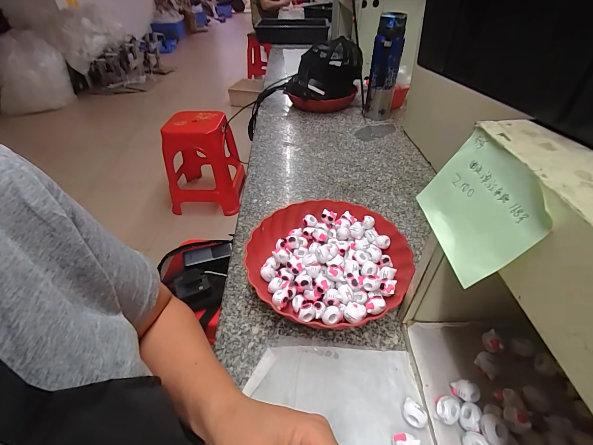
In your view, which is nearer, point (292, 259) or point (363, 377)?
point (363, 377)

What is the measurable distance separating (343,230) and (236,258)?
0.19m

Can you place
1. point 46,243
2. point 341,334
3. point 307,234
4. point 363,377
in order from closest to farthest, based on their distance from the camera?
1. point 46,243
2. point 363,377
3. point 341,334
4. point 307,234

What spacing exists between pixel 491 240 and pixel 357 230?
0.31 m

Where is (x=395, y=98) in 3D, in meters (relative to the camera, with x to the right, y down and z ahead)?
(0.329, -0.414, 0.973)

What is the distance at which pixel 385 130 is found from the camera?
866mm

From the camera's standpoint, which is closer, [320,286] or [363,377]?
[363,377]

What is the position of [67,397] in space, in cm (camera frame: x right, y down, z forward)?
(-12.0, 9.1, 15.3)

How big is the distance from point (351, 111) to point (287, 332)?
0.82 metres

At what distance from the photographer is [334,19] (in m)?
2.28

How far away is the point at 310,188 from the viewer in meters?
0.65

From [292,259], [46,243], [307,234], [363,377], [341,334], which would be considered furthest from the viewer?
[307,234]

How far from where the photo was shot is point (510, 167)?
7.16 inches

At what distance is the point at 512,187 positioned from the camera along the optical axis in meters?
0.18

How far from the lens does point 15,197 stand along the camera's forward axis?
6.90 inches

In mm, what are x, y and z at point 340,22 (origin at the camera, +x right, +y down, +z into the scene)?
(326, -1481, 2168)

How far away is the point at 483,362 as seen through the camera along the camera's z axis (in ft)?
1.08

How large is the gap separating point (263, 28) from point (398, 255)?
6.689 feet

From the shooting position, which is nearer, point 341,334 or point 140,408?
point 140,408

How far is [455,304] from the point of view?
1.169ft

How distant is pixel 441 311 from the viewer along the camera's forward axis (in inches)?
14.25

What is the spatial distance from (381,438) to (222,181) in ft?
5.41
